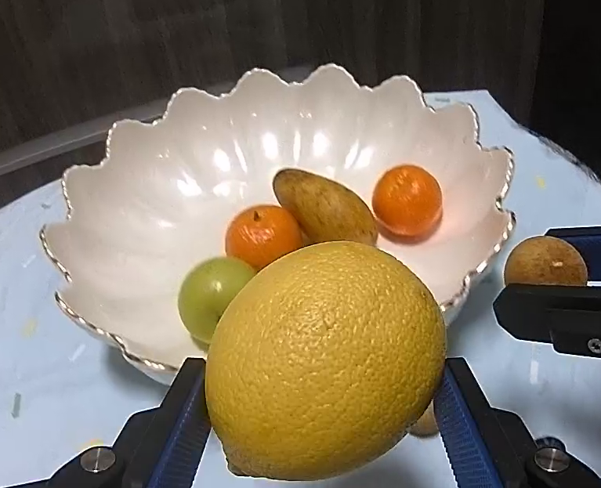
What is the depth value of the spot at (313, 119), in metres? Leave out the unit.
0.377
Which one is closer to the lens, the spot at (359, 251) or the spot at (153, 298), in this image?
spot at (359, 251)
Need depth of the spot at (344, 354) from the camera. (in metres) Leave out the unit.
0.090
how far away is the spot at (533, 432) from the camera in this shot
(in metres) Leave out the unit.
0.202
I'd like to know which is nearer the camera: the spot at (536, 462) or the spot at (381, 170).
spot at (536, 462)
